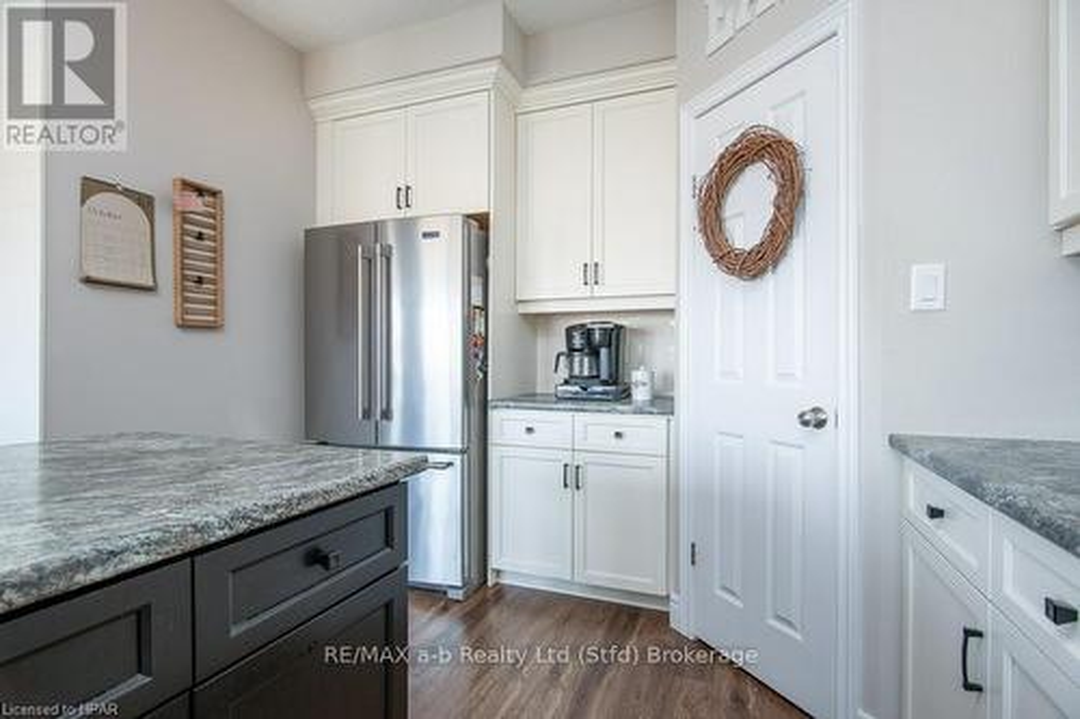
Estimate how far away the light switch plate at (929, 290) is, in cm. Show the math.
Edge pixels: (927, 263), (927, 311)
Physical size ≈ 12.5 cm
Size in the image = 311 − 263 = 48 px
Focal length ≈ 560 px
Distance = focal length × physical size / size in the image = 560 × 12.5 / 48 = 145.8 cm
